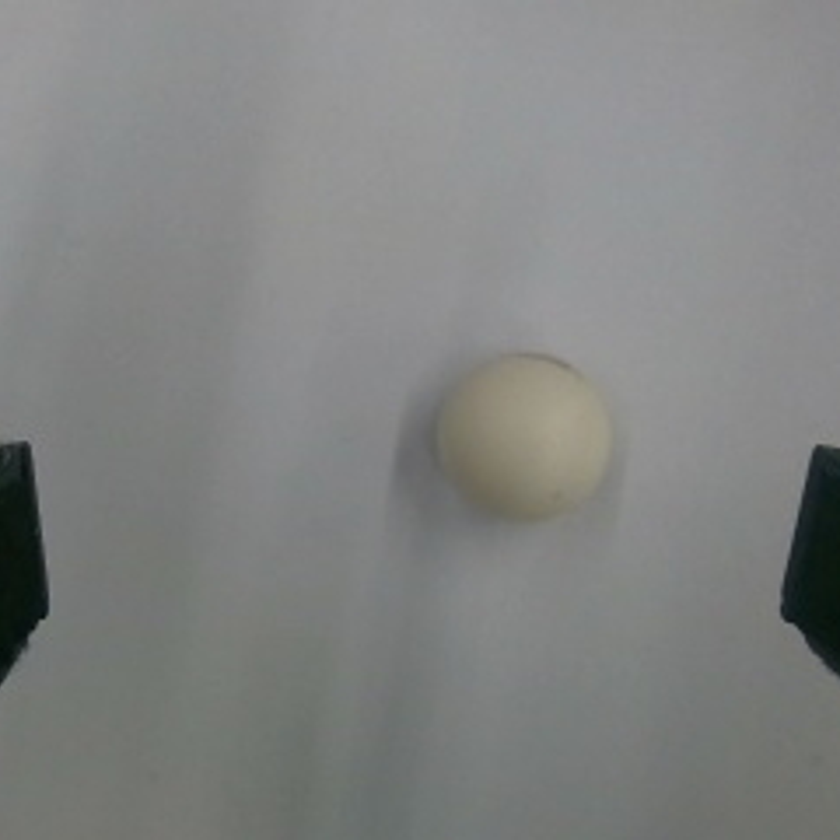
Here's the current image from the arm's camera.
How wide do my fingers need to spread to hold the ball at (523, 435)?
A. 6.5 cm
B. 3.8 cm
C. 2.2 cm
B
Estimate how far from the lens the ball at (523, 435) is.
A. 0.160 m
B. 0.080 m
A
